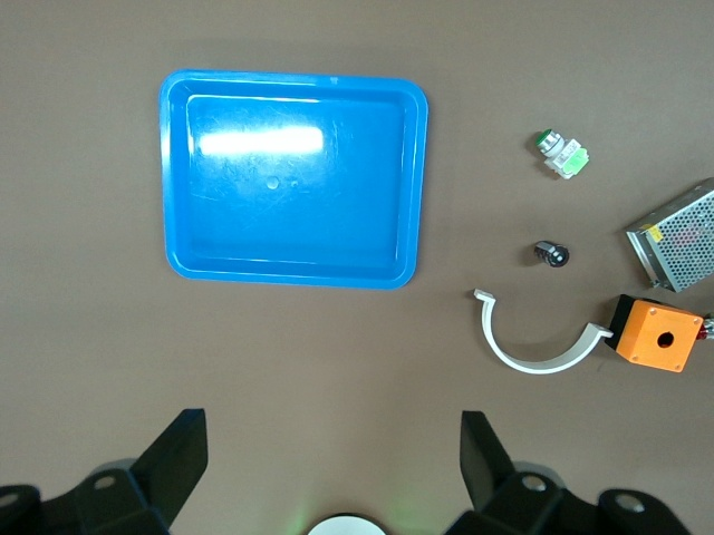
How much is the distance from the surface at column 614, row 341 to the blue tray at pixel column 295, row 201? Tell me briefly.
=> Close to 477 millimeters.
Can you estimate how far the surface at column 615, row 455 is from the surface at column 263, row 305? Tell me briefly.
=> Roughly 578 millimeters in a straight line.
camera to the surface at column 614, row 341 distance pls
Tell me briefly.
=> It's roughly 591 millimeters from the lens.
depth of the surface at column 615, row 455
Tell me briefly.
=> It's roughly 657 millimeters from the lens.
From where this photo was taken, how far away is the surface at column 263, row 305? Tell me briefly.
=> Roughly 614 millimeters.
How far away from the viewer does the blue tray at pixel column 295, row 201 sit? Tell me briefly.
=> Maybe 582 millimeters.
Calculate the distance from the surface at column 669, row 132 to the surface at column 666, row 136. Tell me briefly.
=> I get 6 millimeters.
